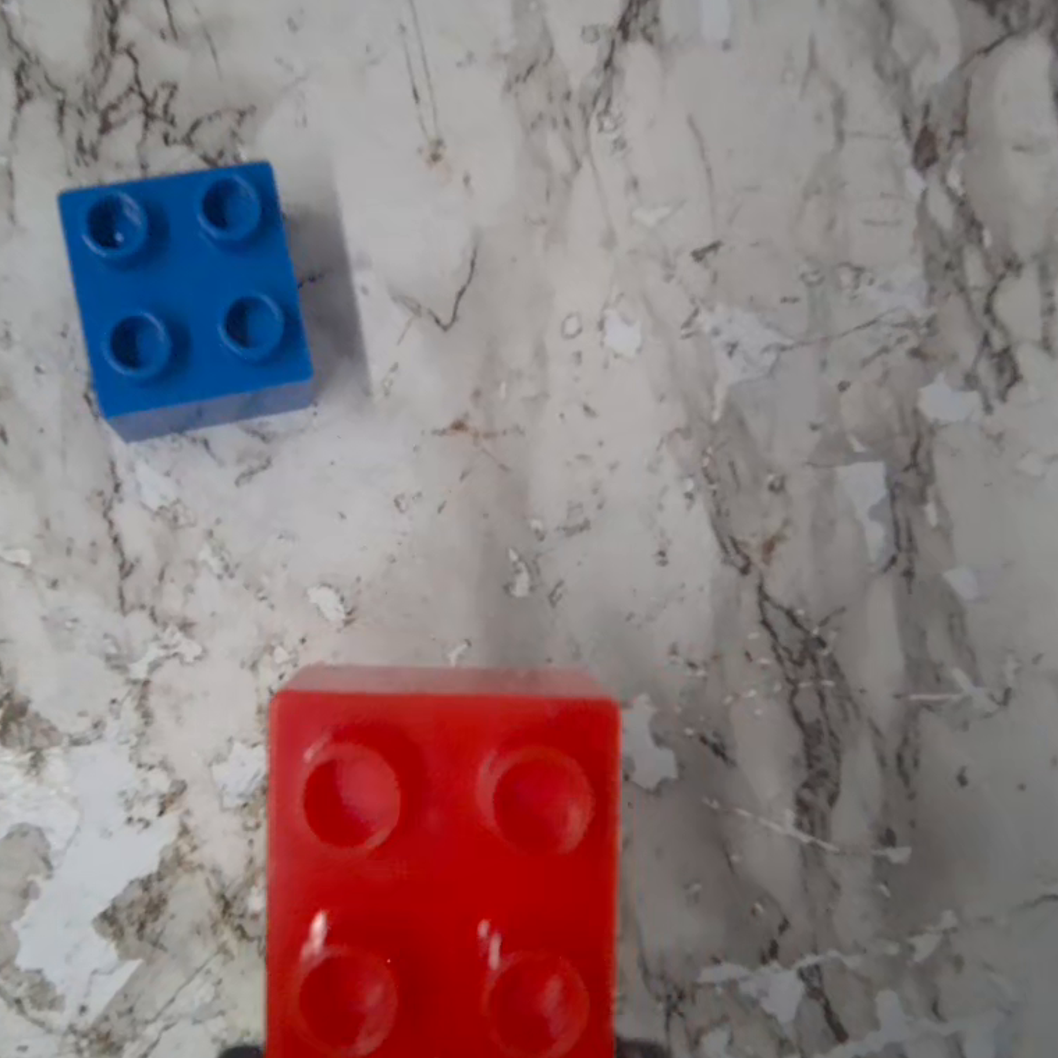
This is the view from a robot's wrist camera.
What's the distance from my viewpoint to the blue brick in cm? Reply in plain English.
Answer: The blue brick sits about 13.6 centimetres away.
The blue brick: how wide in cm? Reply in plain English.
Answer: Maybe 3.1 centimetres.
